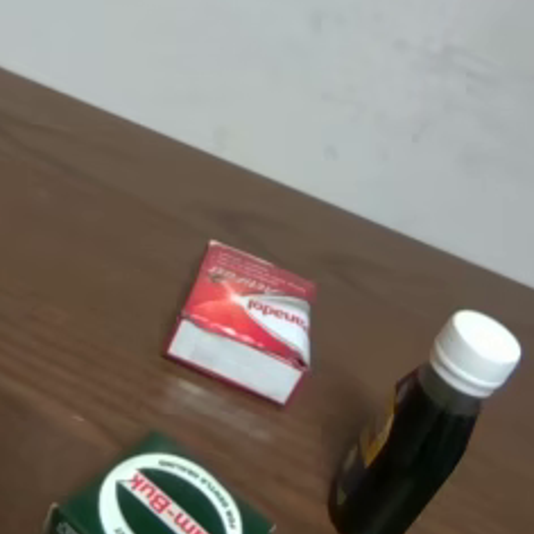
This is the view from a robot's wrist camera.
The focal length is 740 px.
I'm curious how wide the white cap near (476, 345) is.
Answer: 1.1 in
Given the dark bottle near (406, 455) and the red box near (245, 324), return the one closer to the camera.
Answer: The dark bottle
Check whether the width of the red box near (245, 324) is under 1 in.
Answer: No
